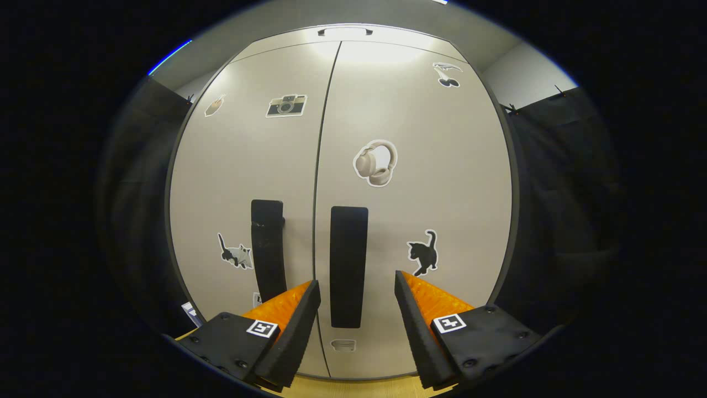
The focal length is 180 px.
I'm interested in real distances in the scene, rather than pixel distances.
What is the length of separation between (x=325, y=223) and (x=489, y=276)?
0.806ft

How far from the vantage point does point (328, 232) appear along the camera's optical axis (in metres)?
0.178

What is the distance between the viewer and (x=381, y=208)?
0.180 m

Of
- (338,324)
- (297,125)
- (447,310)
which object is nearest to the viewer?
(447,310)

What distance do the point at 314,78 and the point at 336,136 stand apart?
0.387ft

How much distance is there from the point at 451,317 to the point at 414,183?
0.486ft

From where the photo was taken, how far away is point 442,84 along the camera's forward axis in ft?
0.598

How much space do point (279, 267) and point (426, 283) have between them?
0.124 meters

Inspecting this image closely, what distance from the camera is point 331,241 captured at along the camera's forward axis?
0.475ft

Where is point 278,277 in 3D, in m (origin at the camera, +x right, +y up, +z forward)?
(-0.069, -0.075, 0.135)

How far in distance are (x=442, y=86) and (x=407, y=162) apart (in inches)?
6.38

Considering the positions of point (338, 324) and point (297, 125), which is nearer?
point (338, 324)

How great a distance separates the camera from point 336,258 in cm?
14.5

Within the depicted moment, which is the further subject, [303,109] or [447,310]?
[303,109]

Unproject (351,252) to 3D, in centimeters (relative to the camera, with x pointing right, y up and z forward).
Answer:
(-0.3, -4.7, 14.5)

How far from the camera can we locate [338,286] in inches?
5.70

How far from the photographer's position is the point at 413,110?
181mm

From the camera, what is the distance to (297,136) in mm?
179

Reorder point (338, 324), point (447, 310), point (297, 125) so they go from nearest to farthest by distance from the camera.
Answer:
point (447, 310) → point (338, 324) → point (297, 125)

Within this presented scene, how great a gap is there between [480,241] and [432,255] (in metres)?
0.073

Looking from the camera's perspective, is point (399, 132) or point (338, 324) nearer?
point (338, 324)

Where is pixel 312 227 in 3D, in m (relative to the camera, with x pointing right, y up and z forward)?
(-0.044, -0.029, 0.179)

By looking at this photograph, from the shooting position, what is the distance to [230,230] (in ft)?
0.580
